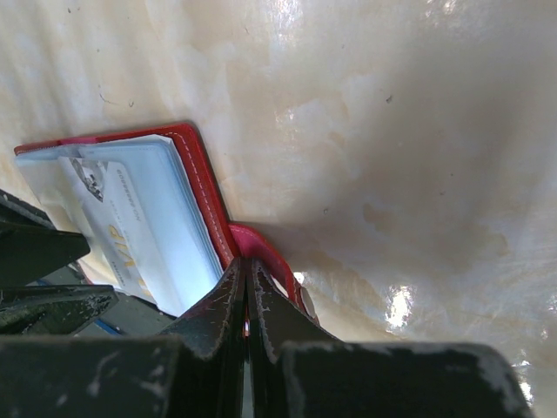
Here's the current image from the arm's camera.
Question: Please tell me the depth of the point at x=15, y=150 as seen from the camera.
Answer: 21.3 cm

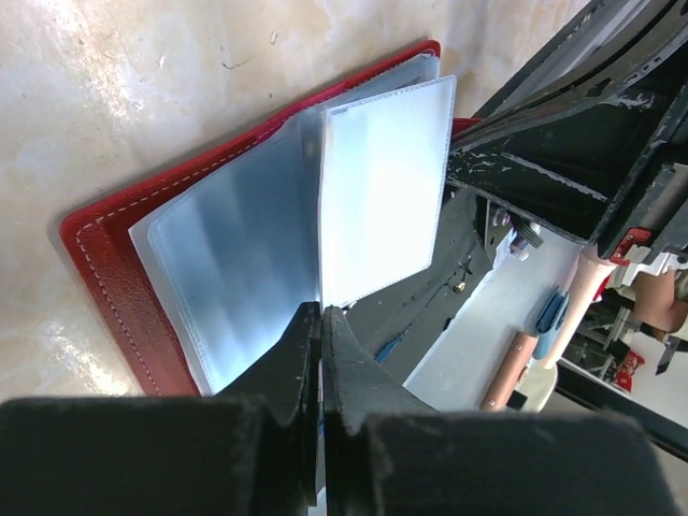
Question: Please tell me the depth of the point at x=538, y=81 as seen from the camera.
Answer: 30.9 cm

